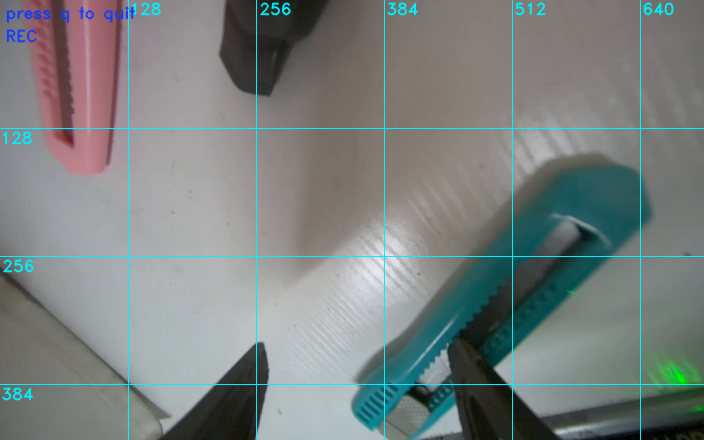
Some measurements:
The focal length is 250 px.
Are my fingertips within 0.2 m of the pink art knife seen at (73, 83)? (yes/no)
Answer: Yes.
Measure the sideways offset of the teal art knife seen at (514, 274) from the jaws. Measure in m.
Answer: Right by 0.056 m.
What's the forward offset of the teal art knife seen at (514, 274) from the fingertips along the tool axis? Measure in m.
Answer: 0.007 m.
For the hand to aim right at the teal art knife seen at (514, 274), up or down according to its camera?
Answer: Up.
